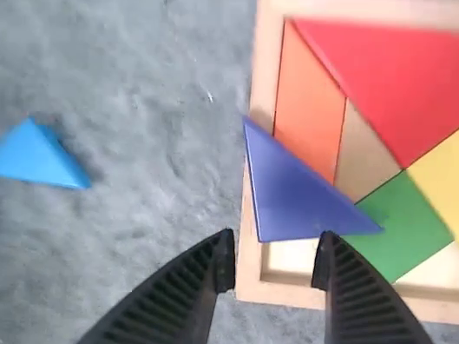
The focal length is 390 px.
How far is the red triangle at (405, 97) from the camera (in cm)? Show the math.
Physical span ≈ 4.8 cm
Edge pixels: (399, 163), (412, 29)
Span in pixels = √((412 − 399)² + (163 − 29)²) = 135 px
Depth = focal length × physical span / span in pixels = 390 × 4.8 / 135 = 13.9 cm
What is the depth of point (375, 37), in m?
0.14
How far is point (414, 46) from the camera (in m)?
0.14
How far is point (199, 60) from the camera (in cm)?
15.5
